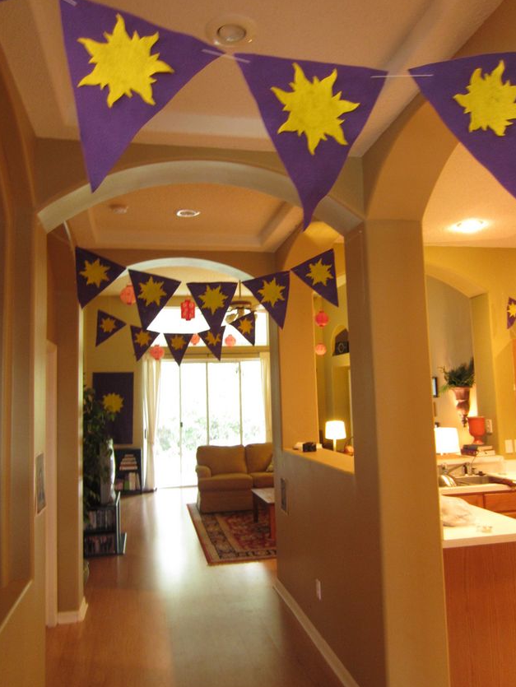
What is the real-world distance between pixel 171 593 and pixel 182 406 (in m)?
5.70

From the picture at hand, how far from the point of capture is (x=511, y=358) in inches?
208

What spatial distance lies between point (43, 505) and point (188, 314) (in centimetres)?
296

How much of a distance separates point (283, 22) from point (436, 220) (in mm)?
2763

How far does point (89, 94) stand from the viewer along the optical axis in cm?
124

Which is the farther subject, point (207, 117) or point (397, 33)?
point (207, 117)

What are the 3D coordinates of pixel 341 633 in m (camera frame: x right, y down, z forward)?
(0.47, 1.63, 3.33)

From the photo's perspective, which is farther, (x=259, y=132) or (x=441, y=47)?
(x=259, y=132)

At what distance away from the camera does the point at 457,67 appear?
4.69ft

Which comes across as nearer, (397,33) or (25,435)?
(397,33)

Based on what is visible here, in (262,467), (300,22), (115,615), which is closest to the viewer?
(300,22)

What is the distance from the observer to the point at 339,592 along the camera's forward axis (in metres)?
3.37

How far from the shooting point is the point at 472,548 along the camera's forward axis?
294 cm

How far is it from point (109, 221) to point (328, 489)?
7.93 feet

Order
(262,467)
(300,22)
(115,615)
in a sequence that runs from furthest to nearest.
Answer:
(262,467)
(115,615)
(300,22)

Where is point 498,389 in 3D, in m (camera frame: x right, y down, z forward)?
(2.14, 0.41, 5.24)

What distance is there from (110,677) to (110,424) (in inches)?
260

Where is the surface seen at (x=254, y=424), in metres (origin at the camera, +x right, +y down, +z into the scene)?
(-0.06, 1.47, 10.64)

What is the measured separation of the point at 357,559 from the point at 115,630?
199cm

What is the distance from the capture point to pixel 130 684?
10.8ft

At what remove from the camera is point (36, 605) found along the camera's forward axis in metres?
2.62

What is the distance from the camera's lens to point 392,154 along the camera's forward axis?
266 centimetres

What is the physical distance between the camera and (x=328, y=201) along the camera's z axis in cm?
295
